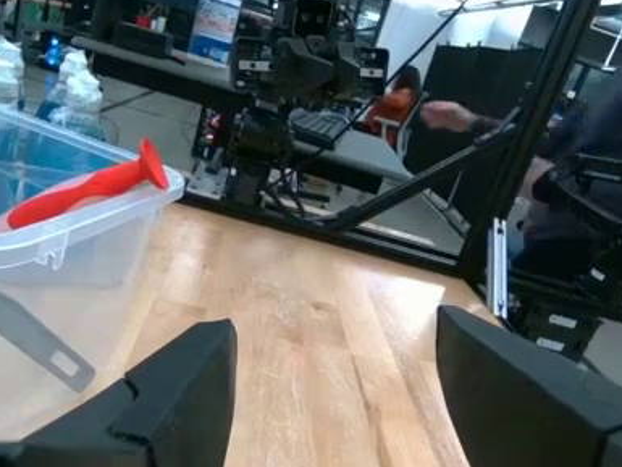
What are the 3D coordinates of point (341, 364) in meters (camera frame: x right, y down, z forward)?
(0.027, 0.116, 0.468)

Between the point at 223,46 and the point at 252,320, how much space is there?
1.085 meters

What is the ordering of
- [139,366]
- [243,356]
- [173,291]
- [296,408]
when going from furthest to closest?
[173,291] > [243,356] > [296,408] > [139,366]

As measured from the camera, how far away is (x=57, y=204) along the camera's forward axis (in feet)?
0.916

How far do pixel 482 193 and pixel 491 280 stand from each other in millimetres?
179

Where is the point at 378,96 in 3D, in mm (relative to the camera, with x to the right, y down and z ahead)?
(78, -159, 611)

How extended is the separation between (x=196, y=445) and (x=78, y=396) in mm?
287

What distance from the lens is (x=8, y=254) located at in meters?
0.178

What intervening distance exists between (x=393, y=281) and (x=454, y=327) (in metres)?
0.621

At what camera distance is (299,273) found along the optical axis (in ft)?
2.090

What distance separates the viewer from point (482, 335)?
90mm

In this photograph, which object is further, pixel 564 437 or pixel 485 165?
pixel 485 165

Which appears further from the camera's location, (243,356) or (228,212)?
(228,212)

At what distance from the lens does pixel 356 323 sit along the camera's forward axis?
21.87 inches

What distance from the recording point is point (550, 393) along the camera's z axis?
0.226 ft

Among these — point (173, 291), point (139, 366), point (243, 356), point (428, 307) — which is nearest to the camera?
point (139, 366)

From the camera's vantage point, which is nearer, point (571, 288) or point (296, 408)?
point (296, 408)

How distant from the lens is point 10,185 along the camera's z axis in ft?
1.169

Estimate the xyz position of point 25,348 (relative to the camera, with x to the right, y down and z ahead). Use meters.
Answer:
(-0.136, 0.055, 0.241)

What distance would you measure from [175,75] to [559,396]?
115.2cm

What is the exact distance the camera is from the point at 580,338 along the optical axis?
85.7cm

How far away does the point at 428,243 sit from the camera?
0.890m
